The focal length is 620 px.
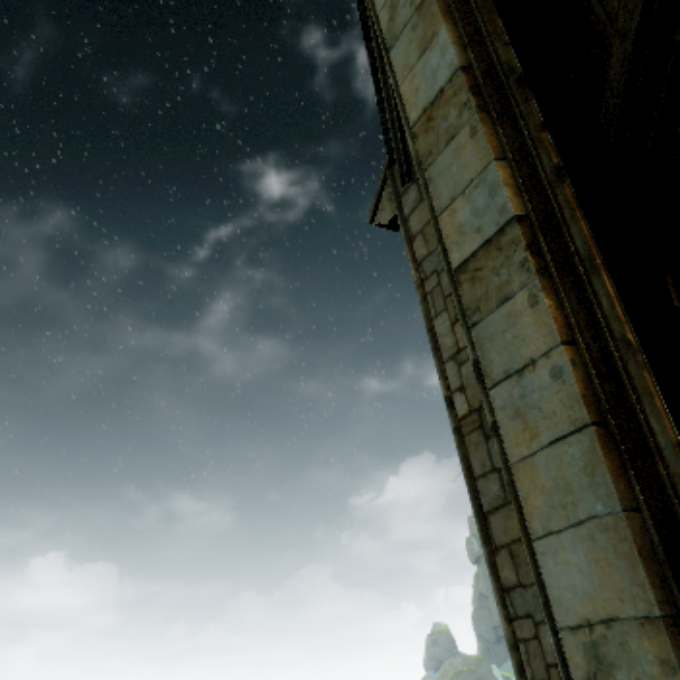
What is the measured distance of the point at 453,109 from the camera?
4156 mm

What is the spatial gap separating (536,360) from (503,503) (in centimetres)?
375

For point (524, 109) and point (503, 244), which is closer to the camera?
point (503, 244)

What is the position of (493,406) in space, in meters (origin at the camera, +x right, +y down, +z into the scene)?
(0.76, 0.37, 3.37)

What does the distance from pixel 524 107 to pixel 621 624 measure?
2.76 m

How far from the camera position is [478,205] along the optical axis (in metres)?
3.79

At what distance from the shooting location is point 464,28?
14.5ft

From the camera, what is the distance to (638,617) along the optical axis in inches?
99.4

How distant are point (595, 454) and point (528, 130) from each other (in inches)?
76.5

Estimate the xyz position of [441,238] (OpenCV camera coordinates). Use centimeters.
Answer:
(61, -61, 428)

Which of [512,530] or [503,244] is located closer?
[503,244]

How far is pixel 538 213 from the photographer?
3.57 metres

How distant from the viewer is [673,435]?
2.80 m

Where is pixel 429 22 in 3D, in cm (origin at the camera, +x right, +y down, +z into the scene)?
(52, -203, 455)

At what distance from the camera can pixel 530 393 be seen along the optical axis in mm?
3197

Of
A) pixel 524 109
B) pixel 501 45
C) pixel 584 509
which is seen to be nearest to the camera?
pixel 584 509

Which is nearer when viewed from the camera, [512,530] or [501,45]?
[501,45]

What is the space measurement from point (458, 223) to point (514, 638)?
14.0ft

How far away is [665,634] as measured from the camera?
7.97ft

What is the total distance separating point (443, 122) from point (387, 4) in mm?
1433

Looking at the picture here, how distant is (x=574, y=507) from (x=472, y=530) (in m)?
78.5

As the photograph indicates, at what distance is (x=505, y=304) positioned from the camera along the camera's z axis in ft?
11.3

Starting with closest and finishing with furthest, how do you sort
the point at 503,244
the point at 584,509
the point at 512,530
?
1. the point at 584,509
2. the point at 503,244
3. the point at 512,530
